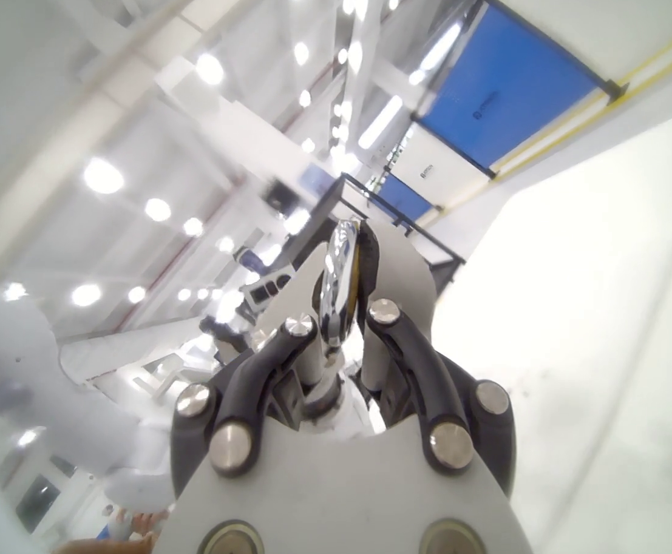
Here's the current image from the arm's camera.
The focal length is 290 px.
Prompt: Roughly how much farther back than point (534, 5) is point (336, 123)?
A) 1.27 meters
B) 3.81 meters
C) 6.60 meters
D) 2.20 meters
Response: B)

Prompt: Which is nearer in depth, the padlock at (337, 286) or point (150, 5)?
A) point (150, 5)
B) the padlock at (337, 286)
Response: B)

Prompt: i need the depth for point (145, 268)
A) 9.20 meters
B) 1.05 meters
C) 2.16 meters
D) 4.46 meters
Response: D)

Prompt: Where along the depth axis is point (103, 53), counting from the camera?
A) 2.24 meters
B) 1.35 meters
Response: A)

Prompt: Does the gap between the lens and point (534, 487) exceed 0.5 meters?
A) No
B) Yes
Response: A)

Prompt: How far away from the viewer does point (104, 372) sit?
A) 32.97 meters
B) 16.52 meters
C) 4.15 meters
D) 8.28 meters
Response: C)

